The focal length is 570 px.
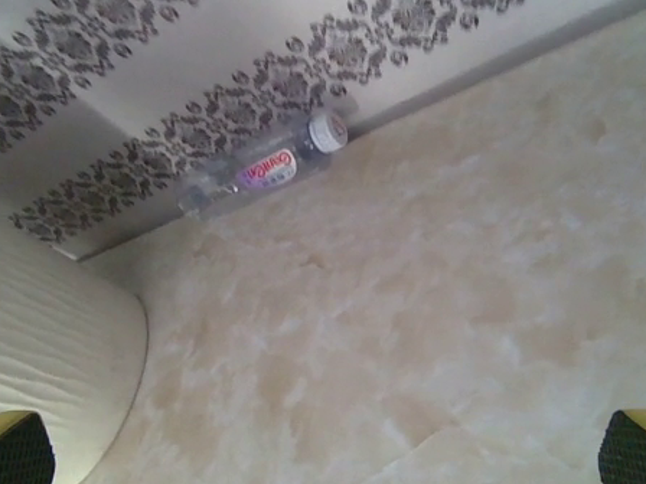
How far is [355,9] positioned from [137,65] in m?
0.19

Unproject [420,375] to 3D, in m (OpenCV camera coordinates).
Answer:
(0.059, 0.081, 0.348)

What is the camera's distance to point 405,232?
0.41 meters

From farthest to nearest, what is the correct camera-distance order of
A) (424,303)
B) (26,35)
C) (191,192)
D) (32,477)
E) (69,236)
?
(69,236) > (191,192) > (26,35) > (424,303) > (32,477)

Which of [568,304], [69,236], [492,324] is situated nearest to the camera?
[568,304]

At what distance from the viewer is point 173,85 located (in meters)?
0.48

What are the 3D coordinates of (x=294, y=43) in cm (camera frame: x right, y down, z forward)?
(-2.2, -15.4, 43.7)

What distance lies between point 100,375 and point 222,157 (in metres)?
0.23

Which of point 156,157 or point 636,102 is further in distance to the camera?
point 156,157

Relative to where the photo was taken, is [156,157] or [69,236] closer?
[156,157]

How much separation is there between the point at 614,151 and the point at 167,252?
0.45 metres

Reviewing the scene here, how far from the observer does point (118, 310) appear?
21.73 inches

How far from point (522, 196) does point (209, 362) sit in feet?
0.94

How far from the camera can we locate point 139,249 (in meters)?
0.66

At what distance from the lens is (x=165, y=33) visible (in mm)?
438

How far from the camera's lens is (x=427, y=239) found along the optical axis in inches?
15.48

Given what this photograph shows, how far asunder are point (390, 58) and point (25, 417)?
40.3cm

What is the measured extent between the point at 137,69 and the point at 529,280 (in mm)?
353

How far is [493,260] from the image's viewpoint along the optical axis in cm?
35.2

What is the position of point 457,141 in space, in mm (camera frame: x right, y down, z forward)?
(99, -74, 417)

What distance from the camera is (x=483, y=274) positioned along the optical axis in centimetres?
35.2

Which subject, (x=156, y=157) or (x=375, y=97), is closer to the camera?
(x=375, y=97)

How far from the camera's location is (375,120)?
0.49 m
